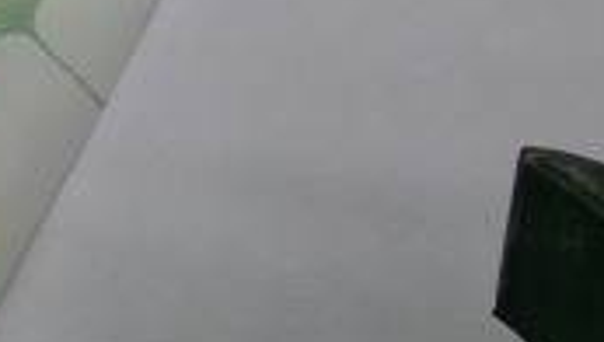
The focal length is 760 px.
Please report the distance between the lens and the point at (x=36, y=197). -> I'd say 17.5 cm.
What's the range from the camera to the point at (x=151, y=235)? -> Its depth is about 17.1 cm.
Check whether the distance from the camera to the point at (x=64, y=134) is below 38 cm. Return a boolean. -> true
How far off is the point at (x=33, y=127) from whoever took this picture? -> It's about 18.5 cm away.
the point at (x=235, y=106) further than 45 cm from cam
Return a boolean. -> false
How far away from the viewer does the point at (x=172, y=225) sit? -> 17.3 cm, roughly.
